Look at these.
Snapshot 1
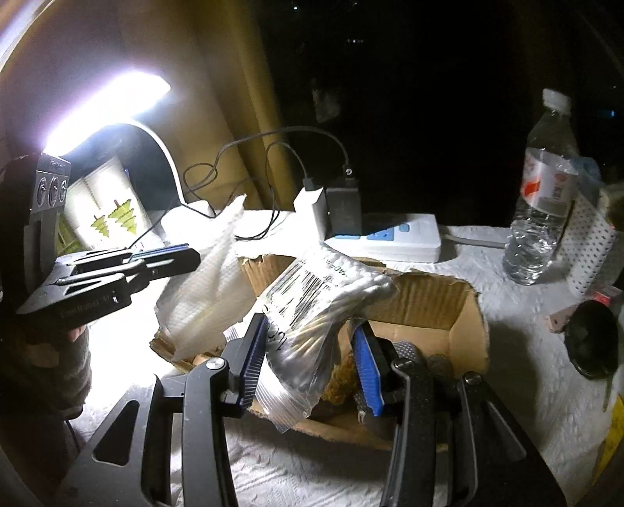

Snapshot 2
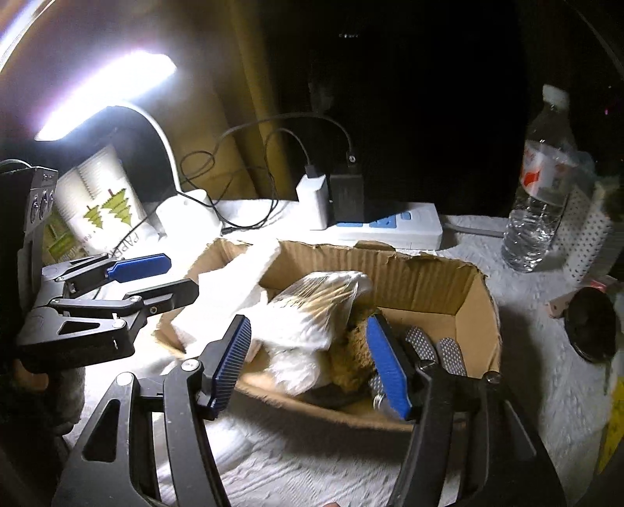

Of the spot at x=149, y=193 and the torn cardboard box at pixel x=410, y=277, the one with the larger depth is the spot at x=149, y=193.
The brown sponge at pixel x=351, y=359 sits 0.160 m from the camera.
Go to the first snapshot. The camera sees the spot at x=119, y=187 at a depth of 0.291 m.
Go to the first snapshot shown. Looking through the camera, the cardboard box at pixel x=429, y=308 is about 0.194 m away.
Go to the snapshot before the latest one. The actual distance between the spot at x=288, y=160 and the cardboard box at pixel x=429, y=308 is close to 0.426 m.
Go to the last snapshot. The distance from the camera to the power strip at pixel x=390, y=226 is 0.287 m.
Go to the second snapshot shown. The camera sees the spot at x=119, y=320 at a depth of 0.096 m.
